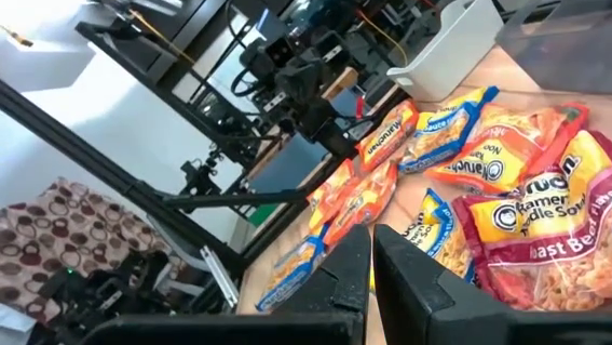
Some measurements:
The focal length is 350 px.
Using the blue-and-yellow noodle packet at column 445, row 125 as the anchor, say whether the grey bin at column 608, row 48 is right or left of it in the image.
right

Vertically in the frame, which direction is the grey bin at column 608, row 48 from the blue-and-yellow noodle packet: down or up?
up

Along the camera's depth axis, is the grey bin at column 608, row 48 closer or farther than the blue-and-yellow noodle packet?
closer

